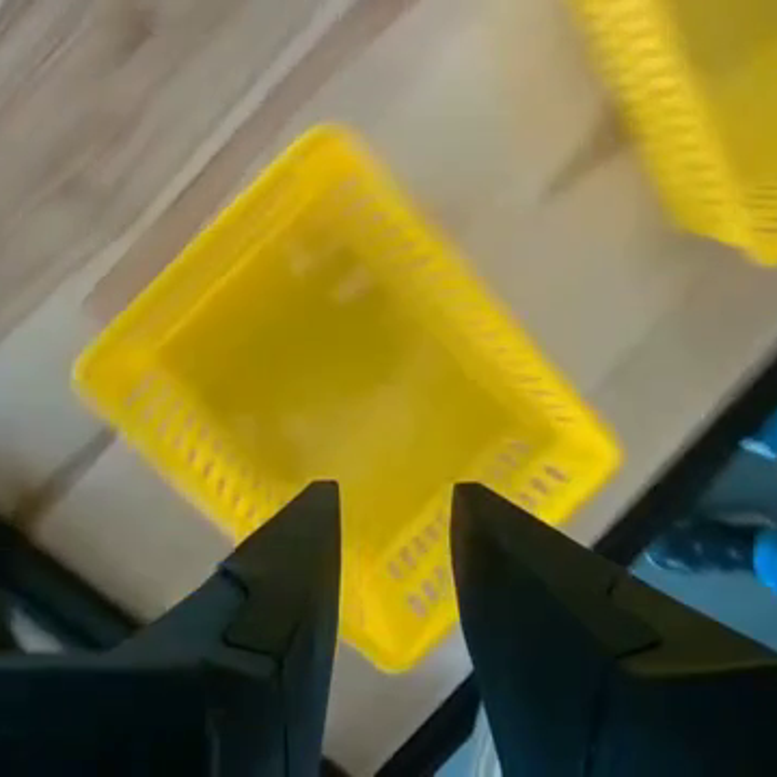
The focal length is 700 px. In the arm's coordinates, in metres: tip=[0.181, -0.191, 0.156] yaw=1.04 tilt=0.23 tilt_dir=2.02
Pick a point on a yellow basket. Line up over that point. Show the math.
Yellow basket: at (311, 357)
Where the gripper would land: (312, 373)
Error right in the picture: about 0.000 m
Error up in the picture: about 0.007 m
Picture right, in the arm's axes = (cos(yaw), sin(yaw)) = (cos(1.04), sin(1.04)) = (0.506, 0.862)
Picture up, in the arm's axes = (-sin(yaw), cos(yaw)) = (-0.862, 0.506)
Move = error right * picture right + error up * picture up = 0.000 * (0.506, 0.862) + 0.007 * (-0.862, 0.506) = (-0.006, 0.004) m
Target = tip + move = (0.181, -0.191) + (-0.006, 0.004) = (0.175, -0.187) m
Length of the move = sqrt((-0.006)^2 + 0.004^2) = 0.007 m
Lined up to begin with (within 0.02 m)? 0.007 < 0.02, so yes
